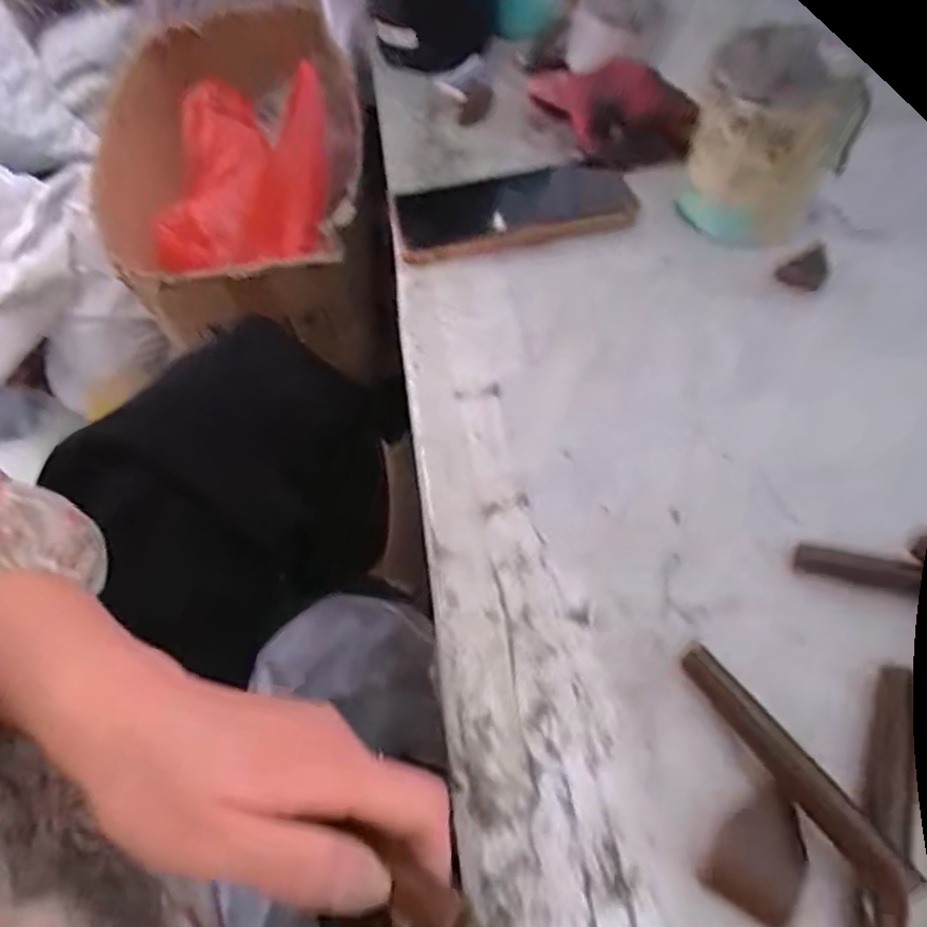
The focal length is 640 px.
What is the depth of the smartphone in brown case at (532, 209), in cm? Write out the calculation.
Endpoints: (398, 237), (634, 193)
Physical size ~ 16.5 cm
Size in the image = sqrt((634 - 398)**2 + (237 - 193)**2) = 240 px
Depth = focal length * physical size / size in the image = 640 * 16.5 / 240 = 44.0 cm
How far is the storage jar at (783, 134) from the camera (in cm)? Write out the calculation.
Endpoints: (801, 24), (747, 247)
Physical size ~ 13.9 cm
Size in the image = sqrt((801 - 747)**2 + (247 - 24)**2) = 229 px
Depth = focal length * physical size / size in the image = 640 * 13.9 / 229 = 38.8 cm
